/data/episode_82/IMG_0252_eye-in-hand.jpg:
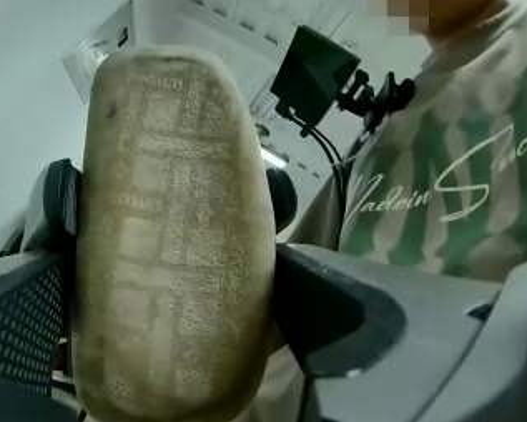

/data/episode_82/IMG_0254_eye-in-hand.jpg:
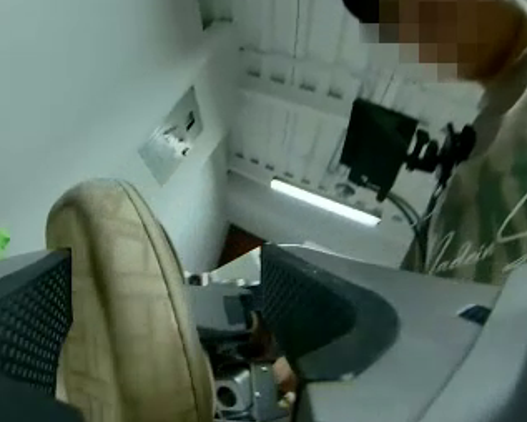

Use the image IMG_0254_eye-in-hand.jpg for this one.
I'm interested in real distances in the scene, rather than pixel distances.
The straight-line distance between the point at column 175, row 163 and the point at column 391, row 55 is 170.3 cm.
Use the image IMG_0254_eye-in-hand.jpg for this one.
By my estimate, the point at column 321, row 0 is 134.6 cm from the camera.
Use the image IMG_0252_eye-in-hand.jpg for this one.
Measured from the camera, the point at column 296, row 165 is 366.5 cm away.
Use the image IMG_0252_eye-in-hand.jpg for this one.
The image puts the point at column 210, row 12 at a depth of 169.5 cm.
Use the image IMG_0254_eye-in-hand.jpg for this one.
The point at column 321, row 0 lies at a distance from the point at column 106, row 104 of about 153.1 cm.
